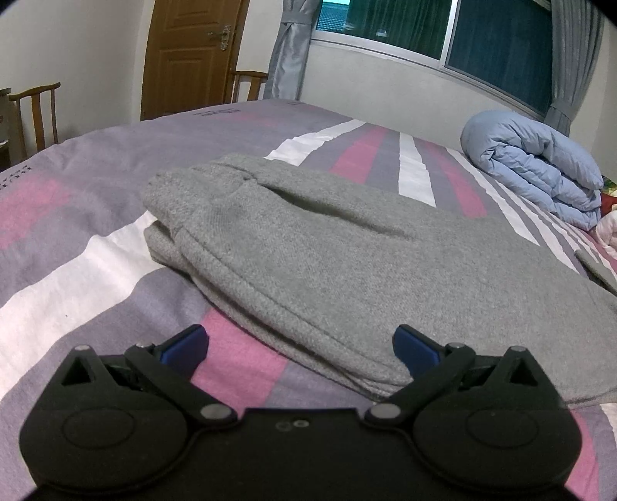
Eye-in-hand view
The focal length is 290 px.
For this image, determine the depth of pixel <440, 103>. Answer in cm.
135.1 cm
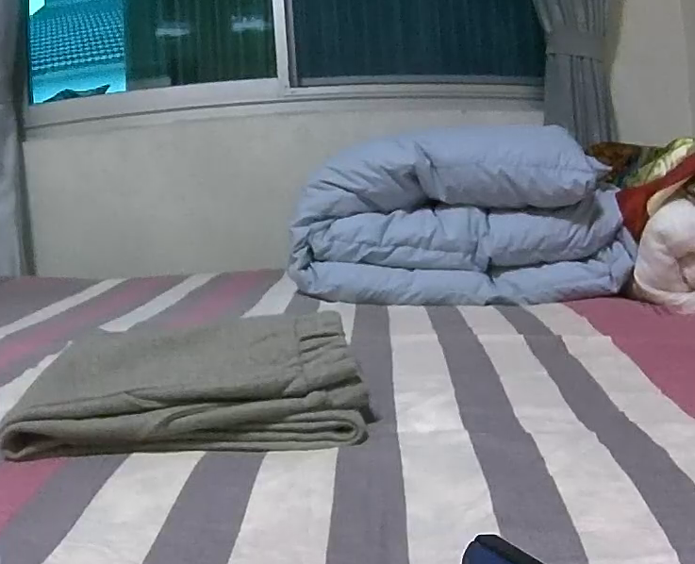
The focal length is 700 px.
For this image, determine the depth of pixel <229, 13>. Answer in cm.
195.6 cm
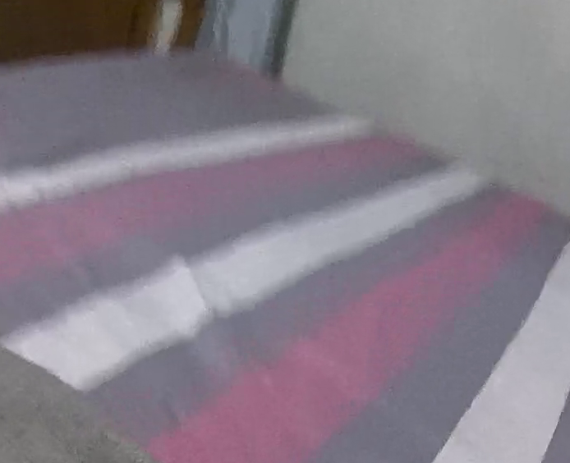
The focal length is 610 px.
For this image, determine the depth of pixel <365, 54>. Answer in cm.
141.2 cm
